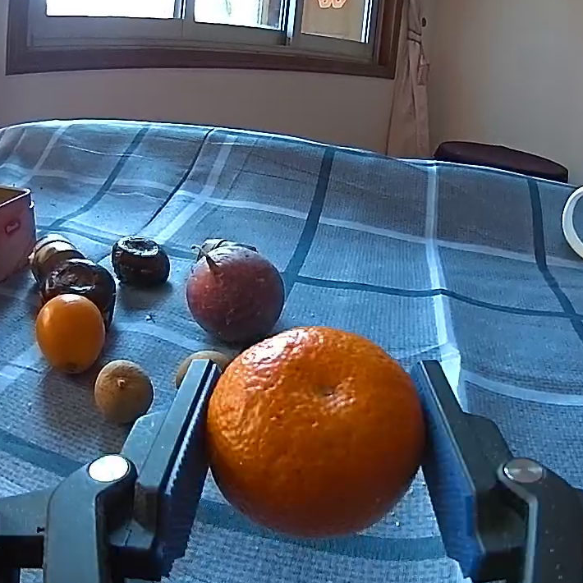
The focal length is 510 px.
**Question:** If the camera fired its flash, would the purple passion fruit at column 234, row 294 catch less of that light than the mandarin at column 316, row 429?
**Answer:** yes

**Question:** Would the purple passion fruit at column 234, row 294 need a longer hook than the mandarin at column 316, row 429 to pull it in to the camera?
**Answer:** yes

